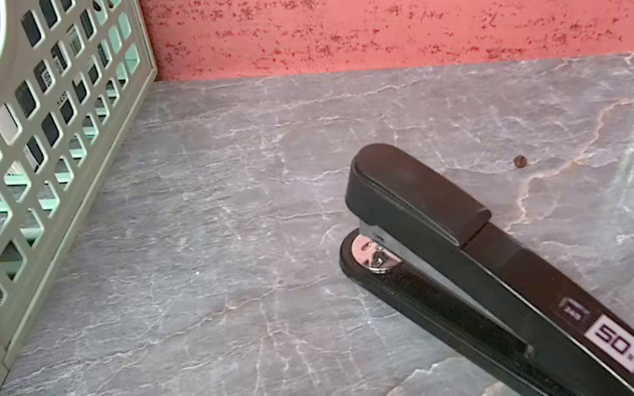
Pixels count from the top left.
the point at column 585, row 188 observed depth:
12 inches
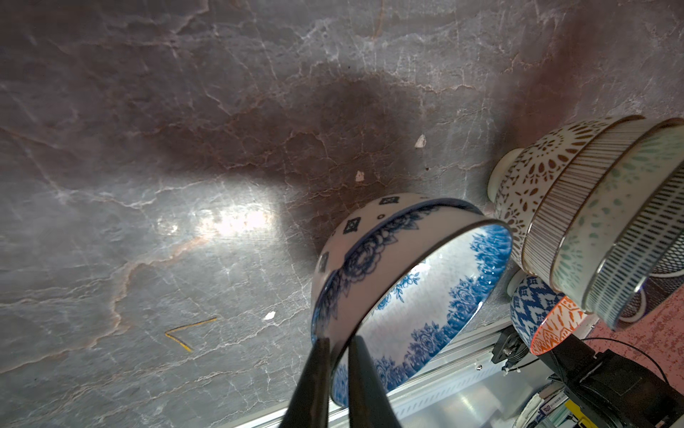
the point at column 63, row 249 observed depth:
4 inches
